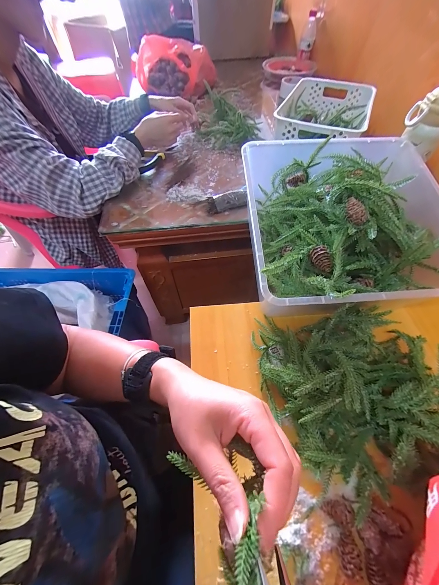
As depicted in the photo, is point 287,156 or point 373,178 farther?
point 287,156

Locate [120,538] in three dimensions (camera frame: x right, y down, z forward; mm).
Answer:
(-88, 217, 200)

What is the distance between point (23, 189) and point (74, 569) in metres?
0.684

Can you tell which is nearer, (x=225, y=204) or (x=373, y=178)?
(x=373, y=178)

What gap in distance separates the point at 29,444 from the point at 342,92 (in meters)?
1.016

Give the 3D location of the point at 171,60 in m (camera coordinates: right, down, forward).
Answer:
(-0.199, -0.955, 0.937)

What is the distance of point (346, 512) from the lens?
0.255 metres

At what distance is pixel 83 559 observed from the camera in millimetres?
155

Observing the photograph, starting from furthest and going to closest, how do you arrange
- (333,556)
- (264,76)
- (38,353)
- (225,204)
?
(264,76)
(225,204)
(333,556)
(38,353)

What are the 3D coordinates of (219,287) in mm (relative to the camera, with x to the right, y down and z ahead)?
(1, -17, 733)

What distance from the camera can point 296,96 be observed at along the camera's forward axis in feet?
2.079

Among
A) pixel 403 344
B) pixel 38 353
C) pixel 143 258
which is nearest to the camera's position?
pixel 38 353

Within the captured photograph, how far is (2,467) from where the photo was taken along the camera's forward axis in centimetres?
14.3

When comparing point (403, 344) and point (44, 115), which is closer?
point (403, 344)

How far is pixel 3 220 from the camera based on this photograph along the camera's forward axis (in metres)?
0.668

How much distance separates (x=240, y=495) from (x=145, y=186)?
2.053 feet

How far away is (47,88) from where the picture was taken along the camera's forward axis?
0.656 metres

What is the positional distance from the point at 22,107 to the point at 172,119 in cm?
34.8

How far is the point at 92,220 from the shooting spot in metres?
0.780

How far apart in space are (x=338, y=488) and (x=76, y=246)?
89.2cm

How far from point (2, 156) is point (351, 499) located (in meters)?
0.862

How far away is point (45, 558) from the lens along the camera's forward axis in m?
0.139

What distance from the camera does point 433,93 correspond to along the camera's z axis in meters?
0.445
